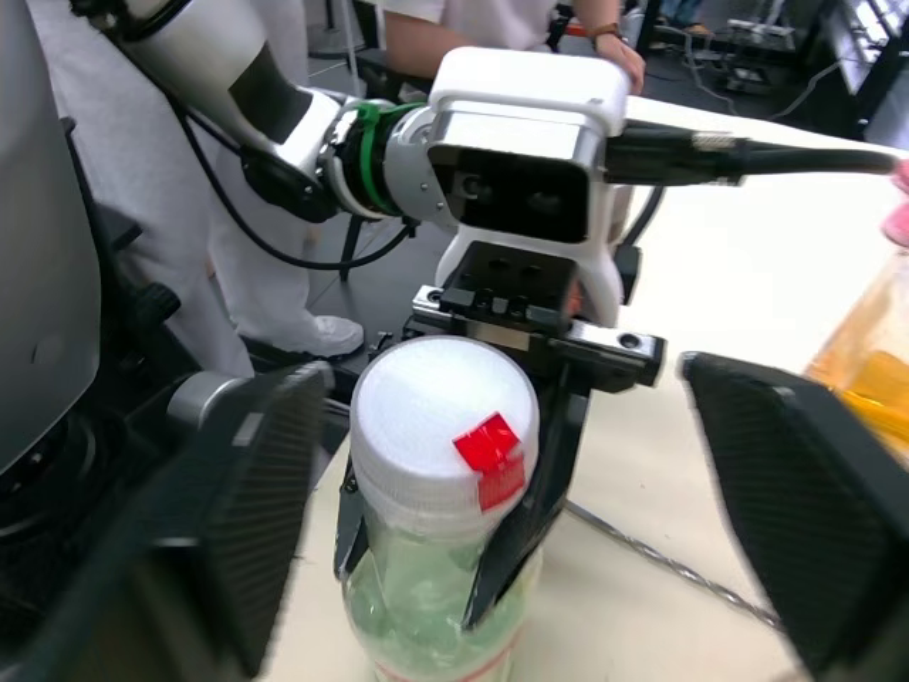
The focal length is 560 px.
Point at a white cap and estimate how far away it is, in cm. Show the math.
Position in the image: (433, 387)
Edge pixels: (445, 337), (445, 539)
Size in the image = 539 − 337 = 202 px
Real size ≈ 4.2 cm
Distance from the camera = focal length × real size ÷ size in the image = 560 × 4.2 ÷ 202 = 11.6 cm
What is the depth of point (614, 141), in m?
0.145
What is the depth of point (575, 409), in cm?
16.5
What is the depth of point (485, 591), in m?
0.134
